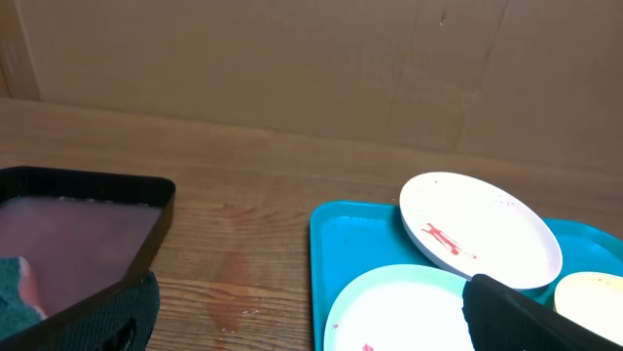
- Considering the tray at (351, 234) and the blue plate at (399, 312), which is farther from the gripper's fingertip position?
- The tray
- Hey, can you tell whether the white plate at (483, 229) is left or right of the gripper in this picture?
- Right
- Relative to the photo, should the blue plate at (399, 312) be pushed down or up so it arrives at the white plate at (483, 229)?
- Up
